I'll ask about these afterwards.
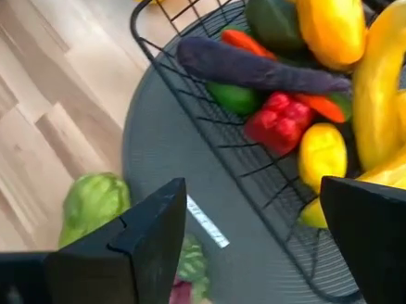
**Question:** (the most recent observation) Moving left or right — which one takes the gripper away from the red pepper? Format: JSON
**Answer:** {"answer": "left"}

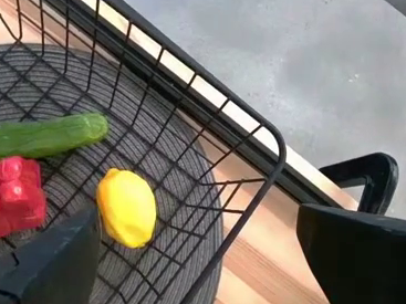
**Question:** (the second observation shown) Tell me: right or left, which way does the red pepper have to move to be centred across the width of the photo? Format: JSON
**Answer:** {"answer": "right"}

